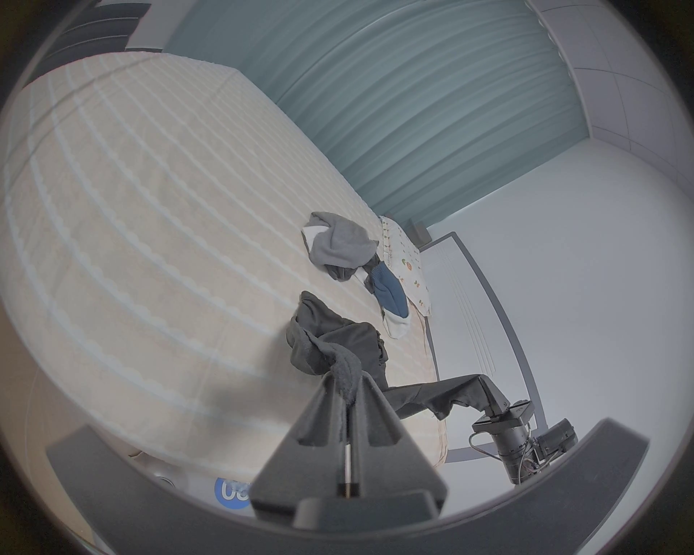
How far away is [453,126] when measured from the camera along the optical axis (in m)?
1.08

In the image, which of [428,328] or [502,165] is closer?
[428,328]

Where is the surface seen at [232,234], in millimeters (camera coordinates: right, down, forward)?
(-224, -83, 330)

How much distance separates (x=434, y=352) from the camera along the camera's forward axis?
91.6 cm

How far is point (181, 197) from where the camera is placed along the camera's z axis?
0.26 metres

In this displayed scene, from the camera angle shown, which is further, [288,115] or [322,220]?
[288,115]

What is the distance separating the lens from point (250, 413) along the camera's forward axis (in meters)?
0.22

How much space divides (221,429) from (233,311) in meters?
0.18

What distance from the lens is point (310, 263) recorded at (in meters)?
0.49

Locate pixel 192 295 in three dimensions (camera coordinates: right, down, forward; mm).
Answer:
(-228, 28, 228)

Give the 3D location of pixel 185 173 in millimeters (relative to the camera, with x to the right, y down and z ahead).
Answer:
(-328, -210, 278)

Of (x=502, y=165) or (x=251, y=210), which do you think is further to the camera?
(x=502, y=165)

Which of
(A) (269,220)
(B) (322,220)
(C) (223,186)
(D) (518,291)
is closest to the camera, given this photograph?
(C) (223,186)

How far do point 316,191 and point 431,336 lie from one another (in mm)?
963

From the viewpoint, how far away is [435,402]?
23.8 cm

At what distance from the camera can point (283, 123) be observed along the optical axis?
81.7 centimetres

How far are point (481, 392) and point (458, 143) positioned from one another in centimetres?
170.8

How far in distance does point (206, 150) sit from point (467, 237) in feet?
5.24

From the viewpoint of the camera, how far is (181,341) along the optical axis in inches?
7.53

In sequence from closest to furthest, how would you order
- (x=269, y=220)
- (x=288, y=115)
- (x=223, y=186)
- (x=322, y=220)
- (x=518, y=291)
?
(x=223, y=186), (x=269, y=220), (x=322, y=220), (x=518, y=291), (x=288, y=115)

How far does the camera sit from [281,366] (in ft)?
0.97

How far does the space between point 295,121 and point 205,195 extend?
4.511 ft

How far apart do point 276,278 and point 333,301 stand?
174mm
